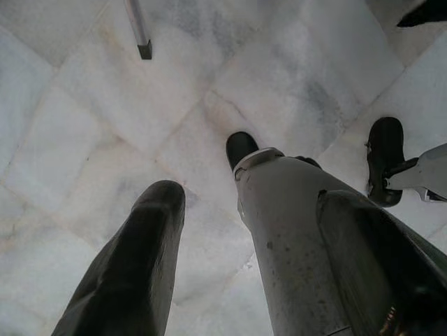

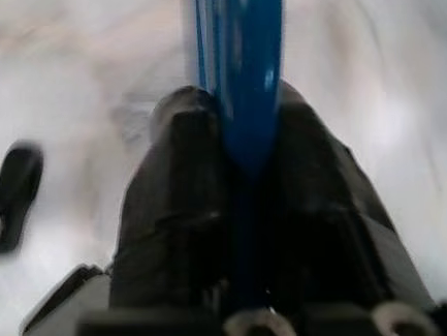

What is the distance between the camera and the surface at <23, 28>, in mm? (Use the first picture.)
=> 590
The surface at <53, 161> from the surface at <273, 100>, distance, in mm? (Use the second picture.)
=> 684
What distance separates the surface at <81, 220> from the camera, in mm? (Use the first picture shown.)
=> 654
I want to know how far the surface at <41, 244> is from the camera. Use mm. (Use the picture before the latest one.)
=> 663
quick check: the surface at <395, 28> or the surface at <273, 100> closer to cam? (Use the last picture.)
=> surface at <273, 100>
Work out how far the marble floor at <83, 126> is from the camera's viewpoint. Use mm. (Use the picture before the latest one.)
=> 619
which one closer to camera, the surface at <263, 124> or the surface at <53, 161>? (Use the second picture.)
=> surface at <263, 124>
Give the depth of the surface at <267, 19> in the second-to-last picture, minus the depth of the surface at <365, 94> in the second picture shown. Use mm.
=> -120
